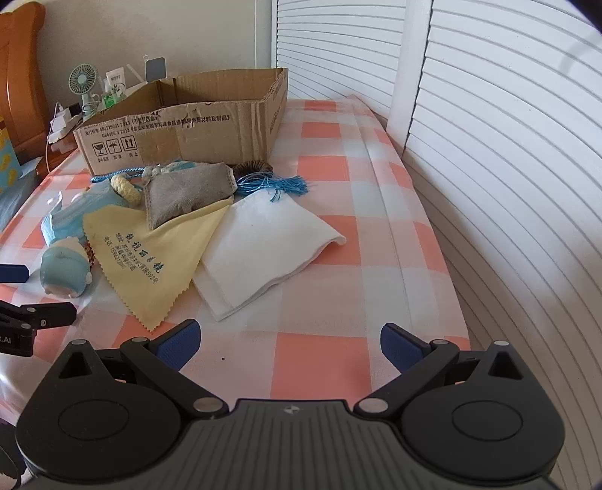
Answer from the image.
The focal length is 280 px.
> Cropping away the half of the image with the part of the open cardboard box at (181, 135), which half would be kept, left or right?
right
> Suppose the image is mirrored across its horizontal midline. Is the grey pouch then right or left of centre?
left
